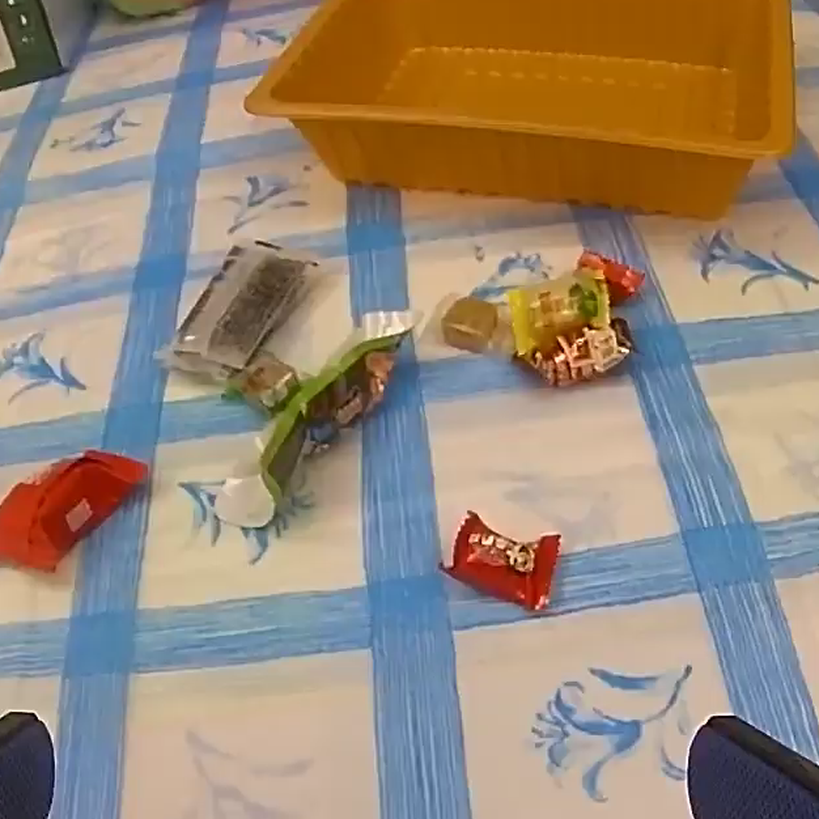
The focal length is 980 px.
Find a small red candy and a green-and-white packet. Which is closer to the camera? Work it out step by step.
Small red candy: at (500, 560), depth ≈ 33.6 cm
Green-and-white packet: at (323, 411), depth ≈ 38.6 cm
Depths: 33.6 < 38.6
Closer to the camera: small red candy
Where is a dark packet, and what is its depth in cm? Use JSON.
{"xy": [241, 308], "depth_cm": 44.2}
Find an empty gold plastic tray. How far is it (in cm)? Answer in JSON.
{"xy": [359, 113], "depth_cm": 45.3}
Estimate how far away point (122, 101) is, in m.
0.642
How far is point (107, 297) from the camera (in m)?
0.499
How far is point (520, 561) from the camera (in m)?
0.336
